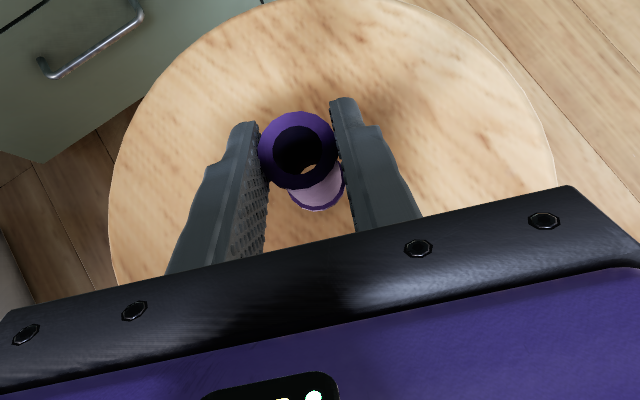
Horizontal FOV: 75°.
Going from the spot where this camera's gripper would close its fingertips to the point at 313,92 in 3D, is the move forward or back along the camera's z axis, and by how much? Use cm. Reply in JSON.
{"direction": "forward", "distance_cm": 9.4}

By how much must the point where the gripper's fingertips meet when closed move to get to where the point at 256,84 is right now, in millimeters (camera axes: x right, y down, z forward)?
(-34, -50, 100)

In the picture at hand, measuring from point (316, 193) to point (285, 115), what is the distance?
3.8 cm

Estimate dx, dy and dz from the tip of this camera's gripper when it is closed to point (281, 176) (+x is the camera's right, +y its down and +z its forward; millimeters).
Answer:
(-6, 19, -22)

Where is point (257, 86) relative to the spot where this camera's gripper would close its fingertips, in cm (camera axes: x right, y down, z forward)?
(-3.3, -4.9, 9.9)

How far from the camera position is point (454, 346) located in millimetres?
52

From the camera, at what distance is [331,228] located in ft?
0.86

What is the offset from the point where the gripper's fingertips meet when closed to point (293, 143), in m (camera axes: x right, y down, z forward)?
(-0.002, 0.004, -0.001)

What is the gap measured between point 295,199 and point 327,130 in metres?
0.06

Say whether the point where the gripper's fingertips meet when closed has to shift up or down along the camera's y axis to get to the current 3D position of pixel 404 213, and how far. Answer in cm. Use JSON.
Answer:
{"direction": "down", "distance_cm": 3.2}

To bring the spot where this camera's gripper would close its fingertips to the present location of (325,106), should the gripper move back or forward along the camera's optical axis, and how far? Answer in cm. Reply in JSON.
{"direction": "forward", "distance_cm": 9.2}

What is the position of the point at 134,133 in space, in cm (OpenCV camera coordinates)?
(-12.8, -4.6, 28.6)

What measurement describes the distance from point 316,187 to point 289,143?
0.93 inches

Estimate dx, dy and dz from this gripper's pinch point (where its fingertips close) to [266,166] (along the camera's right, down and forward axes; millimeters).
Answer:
(-12, 15, -21)

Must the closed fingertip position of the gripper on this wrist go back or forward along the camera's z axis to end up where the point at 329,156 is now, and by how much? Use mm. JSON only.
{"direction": "back", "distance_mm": 23}

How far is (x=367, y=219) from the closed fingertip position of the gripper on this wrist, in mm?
93

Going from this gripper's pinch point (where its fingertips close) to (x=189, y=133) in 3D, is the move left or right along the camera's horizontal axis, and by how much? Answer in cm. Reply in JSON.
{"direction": "left", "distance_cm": 7.9}

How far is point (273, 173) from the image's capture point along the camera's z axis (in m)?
0.16

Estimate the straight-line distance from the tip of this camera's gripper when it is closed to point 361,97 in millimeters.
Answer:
104

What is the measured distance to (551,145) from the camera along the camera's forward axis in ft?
2.26
